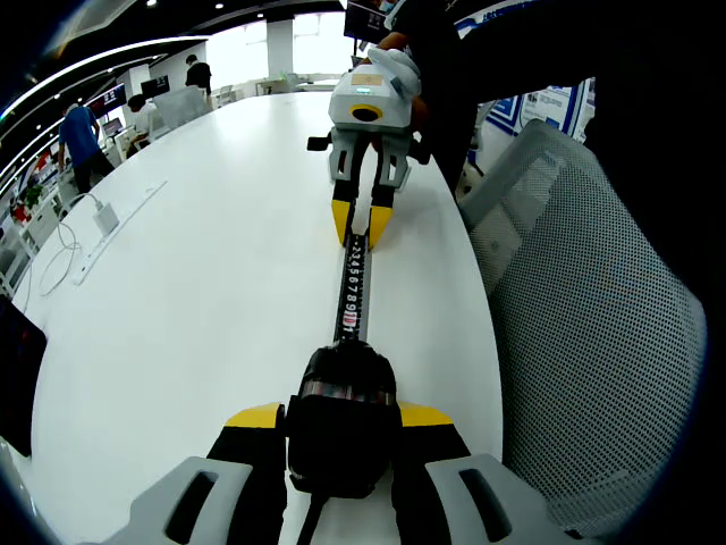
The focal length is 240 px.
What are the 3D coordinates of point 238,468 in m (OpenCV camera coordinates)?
(-0.034, 0.056, 0.053)

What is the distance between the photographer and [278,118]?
0.670m

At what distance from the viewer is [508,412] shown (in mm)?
174

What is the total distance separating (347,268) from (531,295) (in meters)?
0.198

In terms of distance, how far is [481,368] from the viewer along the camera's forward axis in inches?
7.21

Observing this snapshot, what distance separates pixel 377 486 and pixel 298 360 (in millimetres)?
114

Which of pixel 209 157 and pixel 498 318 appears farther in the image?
pixel 209 157

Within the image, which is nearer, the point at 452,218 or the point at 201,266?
the point at 201,266

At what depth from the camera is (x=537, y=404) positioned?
0.148 meters

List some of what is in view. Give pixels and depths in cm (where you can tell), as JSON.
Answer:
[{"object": "grey mesh chair", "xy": [590, 329]}, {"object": "black tape measure case", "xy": [342, 417], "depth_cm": 7.8}]

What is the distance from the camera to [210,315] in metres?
0.199

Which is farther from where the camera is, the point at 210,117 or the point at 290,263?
the point at 210,117

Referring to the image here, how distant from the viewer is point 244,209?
303 mm

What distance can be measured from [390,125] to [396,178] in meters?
0.057

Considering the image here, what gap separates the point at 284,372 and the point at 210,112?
5.026 feet

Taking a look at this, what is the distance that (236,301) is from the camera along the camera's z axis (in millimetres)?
211

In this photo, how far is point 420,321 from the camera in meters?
0.210

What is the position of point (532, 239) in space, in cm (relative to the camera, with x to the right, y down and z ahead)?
(21.0, -5.5, 21.5)
